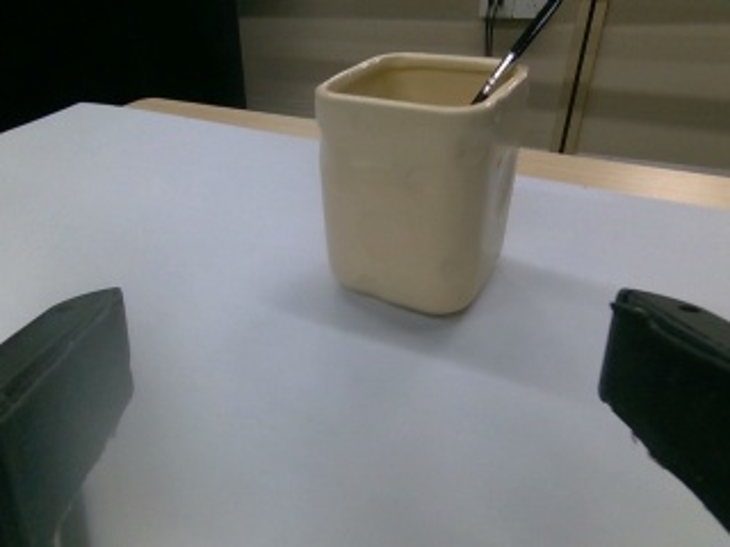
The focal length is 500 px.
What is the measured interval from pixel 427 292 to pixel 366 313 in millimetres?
37

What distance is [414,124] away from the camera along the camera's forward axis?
0.198 metres

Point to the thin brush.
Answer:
(518, 46)

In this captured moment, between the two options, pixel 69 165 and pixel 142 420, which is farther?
pixel 69 165

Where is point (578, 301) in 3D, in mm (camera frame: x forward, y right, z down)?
(267, 109, 15)

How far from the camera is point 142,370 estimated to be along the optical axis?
23.5 centimetres

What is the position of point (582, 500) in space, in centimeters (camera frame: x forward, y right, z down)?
(18.2, 7.6, 8.0)

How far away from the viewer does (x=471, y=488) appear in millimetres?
186

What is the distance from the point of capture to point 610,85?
4.371ft

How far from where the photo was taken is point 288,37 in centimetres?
159.5

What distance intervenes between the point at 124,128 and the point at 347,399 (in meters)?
0.443

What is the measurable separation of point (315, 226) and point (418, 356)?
0.440 feet

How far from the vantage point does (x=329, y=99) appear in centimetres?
21.1

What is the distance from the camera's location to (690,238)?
310 millimetres

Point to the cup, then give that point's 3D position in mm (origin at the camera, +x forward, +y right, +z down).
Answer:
(418,178), at (210, 22, -40)

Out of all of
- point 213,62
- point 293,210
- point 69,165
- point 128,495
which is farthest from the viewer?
point 213,62

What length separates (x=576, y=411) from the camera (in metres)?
0.212

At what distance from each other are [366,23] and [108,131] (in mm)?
1160

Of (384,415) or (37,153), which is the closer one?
(384,415)
